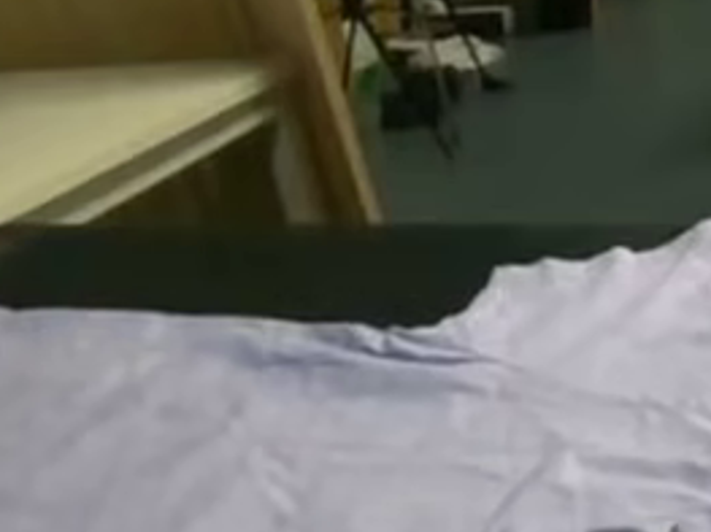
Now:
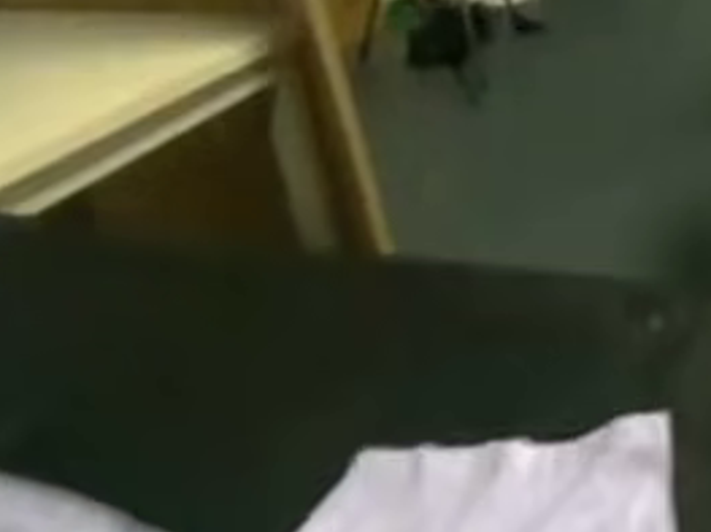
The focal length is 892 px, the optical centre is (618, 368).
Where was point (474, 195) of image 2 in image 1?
hidden
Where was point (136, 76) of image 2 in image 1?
[141, 114]
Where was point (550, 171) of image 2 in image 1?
[532, 215]
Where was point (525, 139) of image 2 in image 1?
[505, 187]
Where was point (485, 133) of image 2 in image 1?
[464, 185]
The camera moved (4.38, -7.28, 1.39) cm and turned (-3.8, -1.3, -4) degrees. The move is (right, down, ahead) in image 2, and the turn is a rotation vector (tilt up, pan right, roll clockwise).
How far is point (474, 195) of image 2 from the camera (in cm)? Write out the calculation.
In image 1: hidden, so can't triangulate
Depth by eye ≈ 261.9 cm
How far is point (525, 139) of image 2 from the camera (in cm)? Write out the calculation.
In image 1: (505, 187)
Lens distortion: small
Corrected for the turn = (505, 187) rotated by (3.8, 1.3, 4) degrees = (539, 118)
Disparity in y = 118 - 139 = -21 px
Pixels from centre = 118 - 368 = -250 px
Depth = (focal length · move down - pixels from centre · move ahead) / disparity = (892 · (-7.28) - (-250) · 1.39) / (-21) = (-6493.76 - (-347.5)) / (-21) = -6146.26 / (-21) = 292.7 cm
